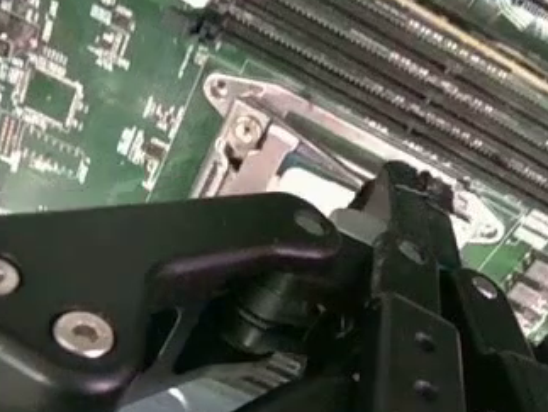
[INFO] the spot at 457,304 distance from viewpoint: 11.3cm
[INFO] the socket at 263,148 distance from lens: 20.2cm
[INFO] Euclidean distance the spot at 352,351 to the socket at 263,148: 11.4cm
[INFO] nearest pick (the spot at 139,19, the spot at 224,309): the spot at 224,309
[INFO] the spot at 479,97 minus the spot at 153,358 depth: 9.1cm
[INFO] closest to lens, the spot at 178,90 or the spot at 352,351: the spot at 352,351
[INFO] range the spot at 457,304 to the spot at 479,97: 8.9cm
[INFO] point-to-point distance the spot at 153,358–the spot at 139,19: 12.9cm
